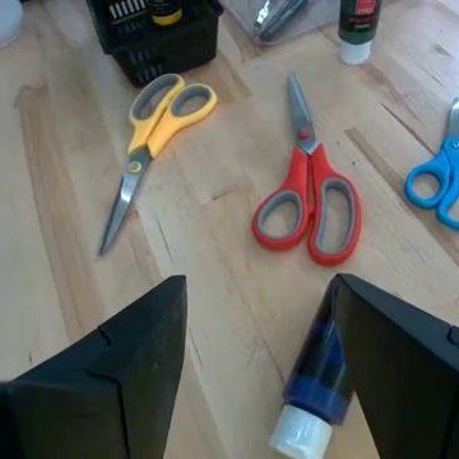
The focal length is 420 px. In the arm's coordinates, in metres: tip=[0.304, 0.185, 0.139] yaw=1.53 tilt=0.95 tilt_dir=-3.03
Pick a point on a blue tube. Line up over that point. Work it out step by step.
Blue tube: at (318, 383)
Spot straight below the gripper: (301, 391)
Gap right in the image ≈ 0.009 m
Gap up in the image ≈ 0.004 m
Image right, in the arm's axes = (cos(yaw), sin(yaw)) = (cos(1.53), sin(1.53)) = (0.041, 0.999)
Image up, in the arm's axes = (-sin(yaw), cos(yaw)) = (-0.999, 0.041)
Move = gap right * image right + gap up * image up = 0.009 * (0.041, 0.999) + 0.004 * (-0.999, 0.041) = (-0.004, 0.009) m
New position = tip + move = (0.304, 0.185) + (-0.004, 0.009) = (0.300, 0.194) m
Length of the move = sqrt((-0.004)^2 + 0.009^2) = 0.010 m
Already lined up (within 0.02 m)? 0.010 < 0.02, so yes
